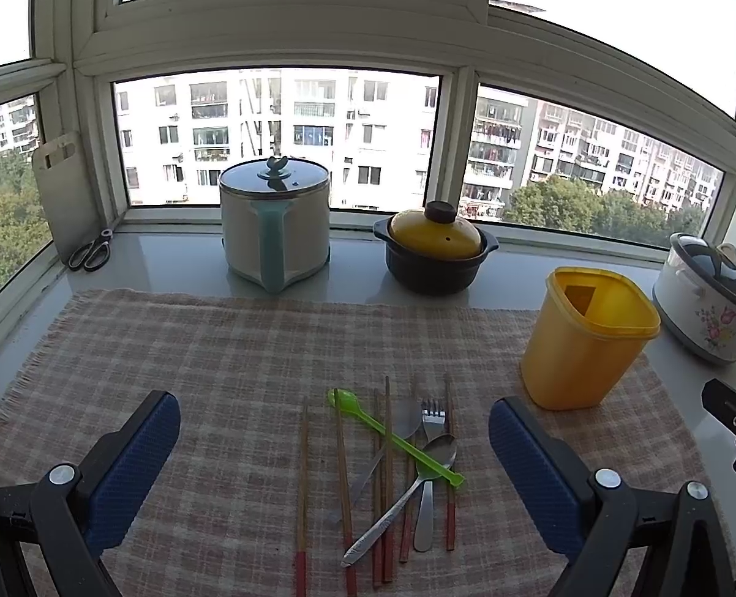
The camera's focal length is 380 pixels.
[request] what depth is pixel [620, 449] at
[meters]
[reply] 0.362 m
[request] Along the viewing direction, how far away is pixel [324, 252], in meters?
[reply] 0.594 m
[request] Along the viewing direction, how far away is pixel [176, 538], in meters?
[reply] 0.249 m
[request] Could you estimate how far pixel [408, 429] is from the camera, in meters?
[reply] 0.381 m
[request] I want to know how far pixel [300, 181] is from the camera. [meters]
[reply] 0.517 m
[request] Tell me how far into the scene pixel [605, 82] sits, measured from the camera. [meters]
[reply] 0.517 m
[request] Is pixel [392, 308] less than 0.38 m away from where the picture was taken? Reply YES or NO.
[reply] NO
